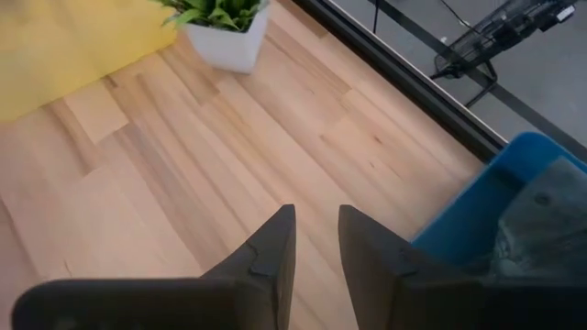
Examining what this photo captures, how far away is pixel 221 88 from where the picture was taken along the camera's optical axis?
1.076ft

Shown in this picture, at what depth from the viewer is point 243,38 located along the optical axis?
0.276 meters

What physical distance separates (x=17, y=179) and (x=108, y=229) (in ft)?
0.367

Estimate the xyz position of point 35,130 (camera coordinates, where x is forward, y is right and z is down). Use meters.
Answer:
(0.307, -0.267, -0.038)

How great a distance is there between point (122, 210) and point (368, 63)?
29.9 centimetres

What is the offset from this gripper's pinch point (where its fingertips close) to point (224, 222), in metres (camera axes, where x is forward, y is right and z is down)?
(0.160, -0.071, 0.032)

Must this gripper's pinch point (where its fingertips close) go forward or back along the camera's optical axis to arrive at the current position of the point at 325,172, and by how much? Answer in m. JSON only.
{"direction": "forward", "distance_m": 0.179}

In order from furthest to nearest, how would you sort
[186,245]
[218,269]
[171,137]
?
[171,137]
[186,245]
[218,269]

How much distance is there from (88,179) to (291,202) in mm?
198

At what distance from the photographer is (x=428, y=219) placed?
0.271m

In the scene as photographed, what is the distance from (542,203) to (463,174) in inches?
3.14

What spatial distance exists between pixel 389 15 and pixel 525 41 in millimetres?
691

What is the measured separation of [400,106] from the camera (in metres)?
0.318

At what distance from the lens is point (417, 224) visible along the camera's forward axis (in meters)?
0.269

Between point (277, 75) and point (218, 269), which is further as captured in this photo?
point (277, 75)

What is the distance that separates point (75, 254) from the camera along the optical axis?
25.9cm

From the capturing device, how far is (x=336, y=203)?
277 mm

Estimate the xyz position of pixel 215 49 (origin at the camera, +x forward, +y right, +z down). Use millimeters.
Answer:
(303, -78, -120)

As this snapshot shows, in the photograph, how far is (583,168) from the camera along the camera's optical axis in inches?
8.75

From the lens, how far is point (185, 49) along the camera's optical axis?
0.349m

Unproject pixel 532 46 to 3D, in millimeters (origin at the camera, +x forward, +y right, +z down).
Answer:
(1465, 1200, -601)

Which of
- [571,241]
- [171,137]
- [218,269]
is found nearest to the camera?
[218,269]

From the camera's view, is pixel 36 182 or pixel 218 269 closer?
pixel 218 269

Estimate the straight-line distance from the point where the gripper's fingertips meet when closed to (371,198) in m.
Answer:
0.182

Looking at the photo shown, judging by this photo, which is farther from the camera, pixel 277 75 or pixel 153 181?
pixel 277 75

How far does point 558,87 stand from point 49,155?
1.868 m

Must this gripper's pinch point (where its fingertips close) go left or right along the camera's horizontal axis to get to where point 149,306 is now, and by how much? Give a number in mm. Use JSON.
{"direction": "left", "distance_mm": 27}
